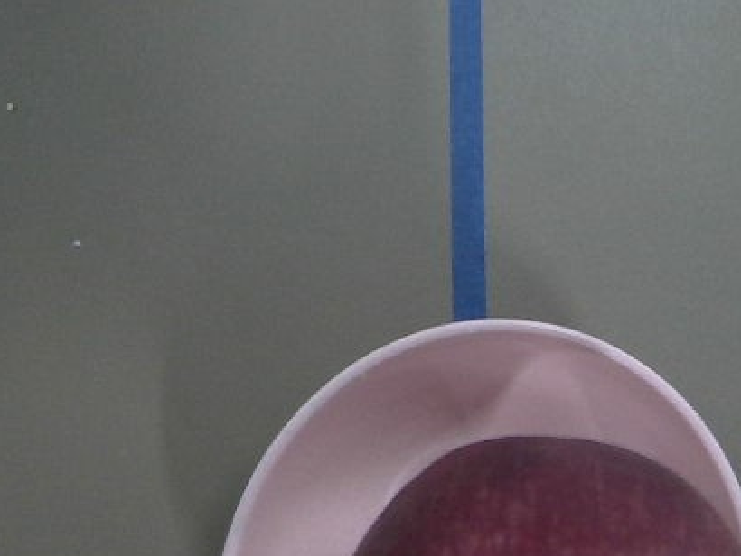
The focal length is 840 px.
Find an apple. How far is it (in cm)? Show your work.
Location: (517, 528)
Endpoints: (371, 528), (727, 528)
Span in the image = 727 - 371 = 356 px
Physical span: about 7.0 cm
Distance from the camera = focal length * physical span / span in the image = 840 * 7.0 / 356 = 16.5 cm
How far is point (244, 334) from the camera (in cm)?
23.7
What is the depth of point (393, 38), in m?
0.253
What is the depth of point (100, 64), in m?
0.241
